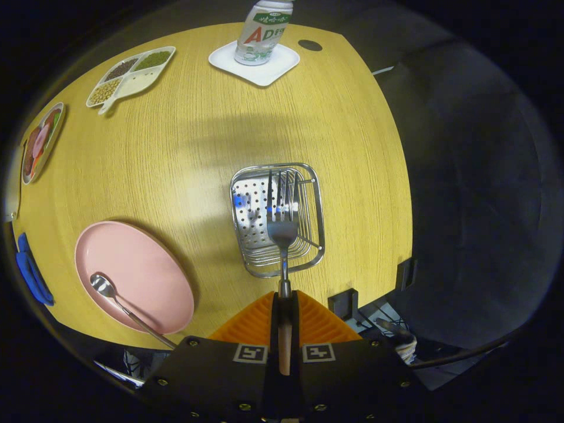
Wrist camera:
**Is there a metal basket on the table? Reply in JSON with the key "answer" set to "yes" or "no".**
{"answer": "yes"}

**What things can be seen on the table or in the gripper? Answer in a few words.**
Fork, wire basket, pink plate, spoon, white bottle, divided dish

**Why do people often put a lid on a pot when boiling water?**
A lid keeps the heat in, so the water boils faster.

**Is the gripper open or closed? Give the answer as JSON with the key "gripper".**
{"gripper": "closed"}

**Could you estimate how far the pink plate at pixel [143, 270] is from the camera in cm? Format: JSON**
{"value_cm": 19.6}

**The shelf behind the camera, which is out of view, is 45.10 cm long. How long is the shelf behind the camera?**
The shelf behind the camera is 45.10 cm long.

